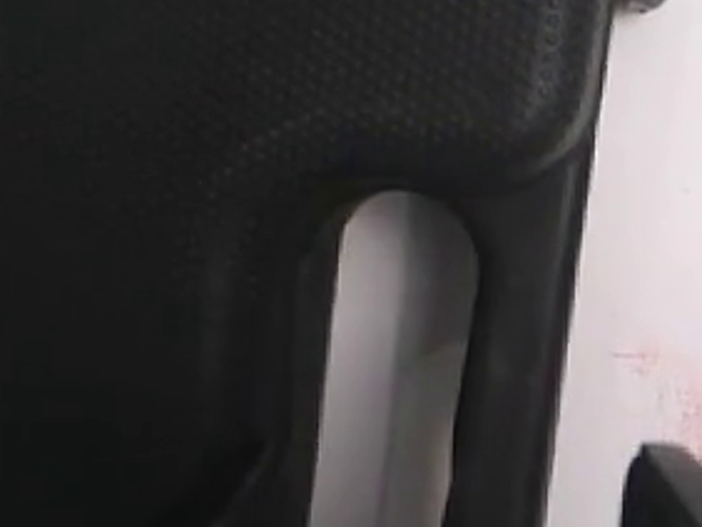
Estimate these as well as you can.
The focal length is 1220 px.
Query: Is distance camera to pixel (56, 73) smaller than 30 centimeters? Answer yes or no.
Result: Yes
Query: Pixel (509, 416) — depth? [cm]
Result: Around 15.9 centimeters
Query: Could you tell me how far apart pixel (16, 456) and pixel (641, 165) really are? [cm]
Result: Around 10.7 centimeters
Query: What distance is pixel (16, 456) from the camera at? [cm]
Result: Around 16.4 centimeters
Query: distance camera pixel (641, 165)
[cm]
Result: Around 20.2 centimeters
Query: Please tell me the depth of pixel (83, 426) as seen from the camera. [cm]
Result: Around 16.2 centimeters
